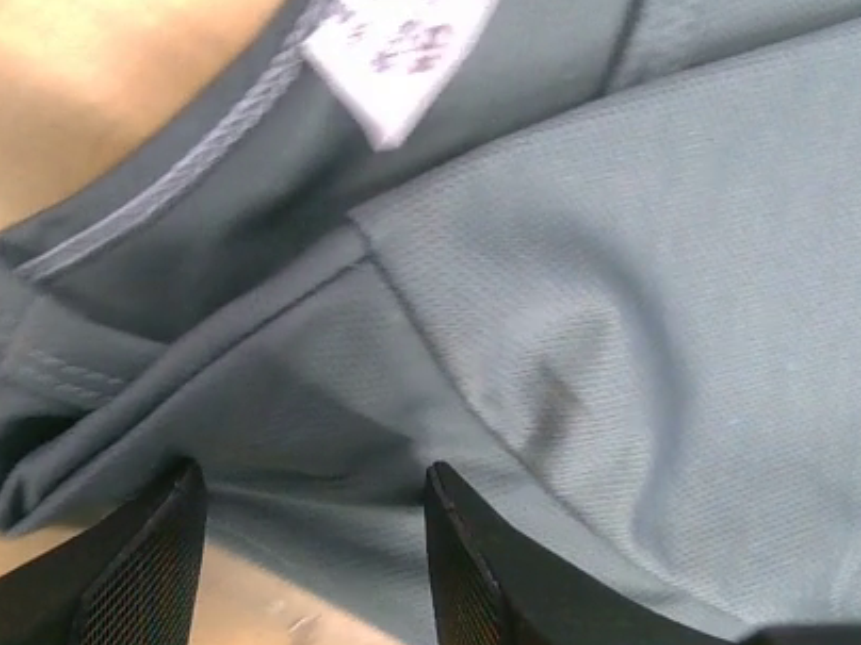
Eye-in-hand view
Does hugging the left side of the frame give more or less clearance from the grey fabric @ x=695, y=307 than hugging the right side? more
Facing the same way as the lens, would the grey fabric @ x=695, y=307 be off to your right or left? right
